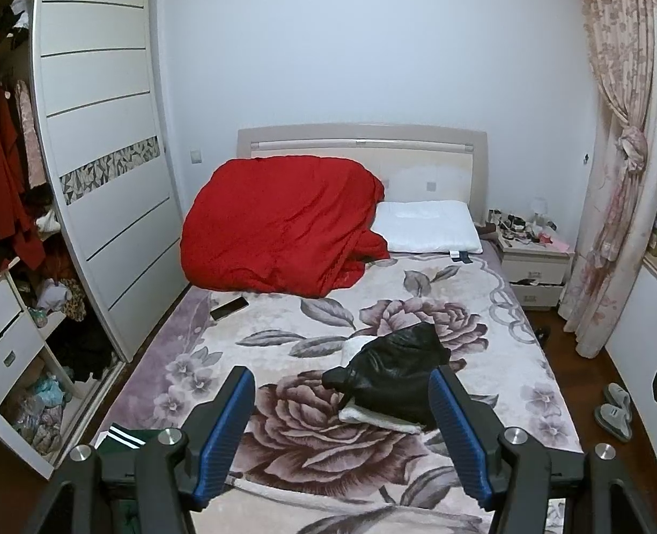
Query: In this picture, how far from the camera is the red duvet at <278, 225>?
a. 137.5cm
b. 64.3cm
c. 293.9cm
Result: a
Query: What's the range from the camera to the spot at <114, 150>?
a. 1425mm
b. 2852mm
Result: a
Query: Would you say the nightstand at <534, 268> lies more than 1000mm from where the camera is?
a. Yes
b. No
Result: a
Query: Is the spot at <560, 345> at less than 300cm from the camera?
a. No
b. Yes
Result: b
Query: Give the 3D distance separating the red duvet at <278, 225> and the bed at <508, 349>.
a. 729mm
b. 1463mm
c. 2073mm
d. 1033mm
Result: d
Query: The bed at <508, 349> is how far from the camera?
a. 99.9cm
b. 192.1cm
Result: a
